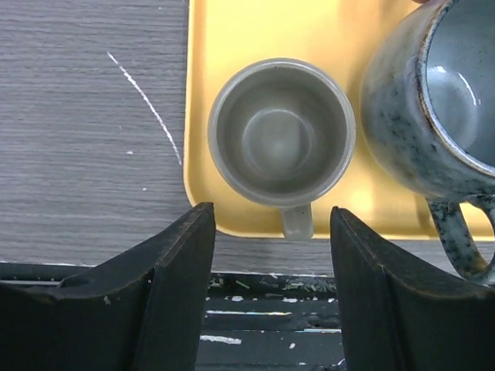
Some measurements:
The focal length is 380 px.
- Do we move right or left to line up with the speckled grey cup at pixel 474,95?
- Right
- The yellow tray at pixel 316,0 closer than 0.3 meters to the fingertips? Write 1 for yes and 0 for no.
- 1
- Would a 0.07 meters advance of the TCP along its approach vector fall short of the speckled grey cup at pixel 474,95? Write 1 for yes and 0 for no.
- 1
